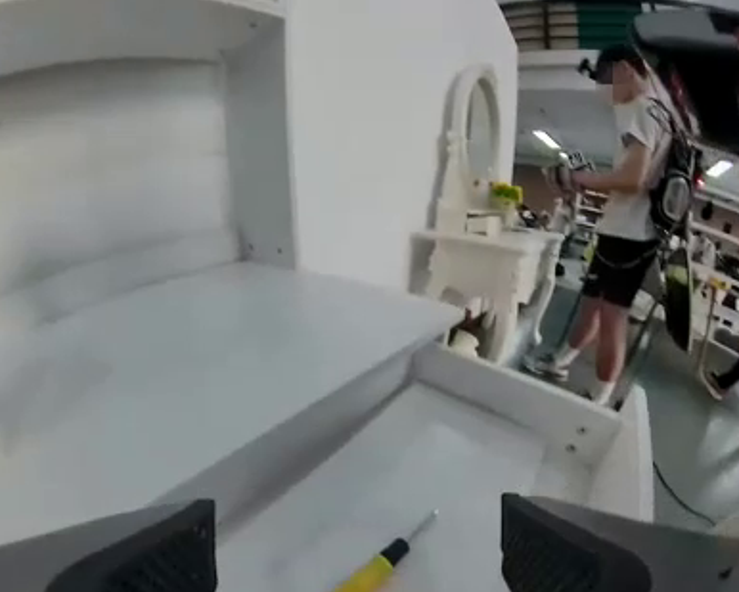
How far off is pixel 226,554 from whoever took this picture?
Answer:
159 mm.
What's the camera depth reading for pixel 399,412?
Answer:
344 mm.
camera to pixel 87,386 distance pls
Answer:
203 mm.
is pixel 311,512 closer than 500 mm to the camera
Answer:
Yes.
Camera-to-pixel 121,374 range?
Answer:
225 mm.
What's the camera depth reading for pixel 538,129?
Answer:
5043 mm.
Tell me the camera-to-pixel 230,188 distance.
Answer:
691 mm.
